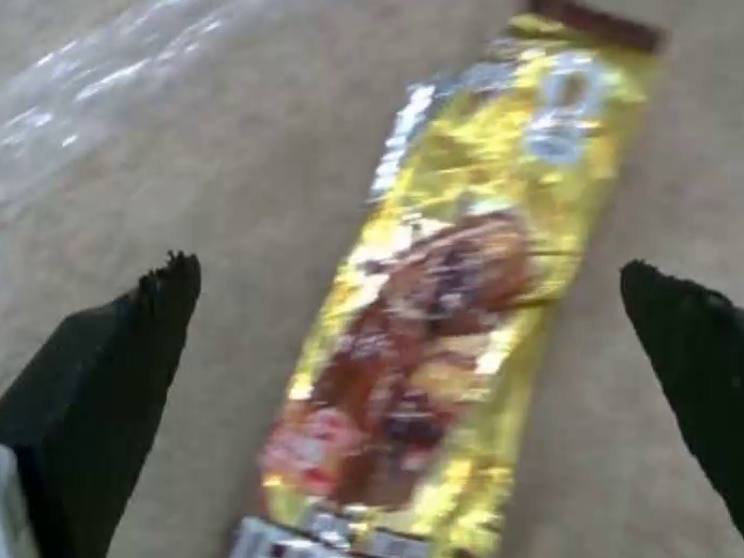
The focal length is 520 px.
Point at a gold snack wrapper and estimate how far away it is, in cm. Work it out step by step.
Position in the image: (390, 455)
Edges: (333, 283), (534, 367)
Span in the image = √((534 − 333)² + (367 − 283)²) = 218 px
Real span ≈ 7.3 cm
Depth = focal length × real span / span in the image = 520 × 7.3 / 218 = 17.4 cm
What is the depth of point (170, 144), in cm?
22.3
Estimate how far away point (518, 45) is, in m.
0.206
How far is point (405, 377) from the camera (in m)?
0.173
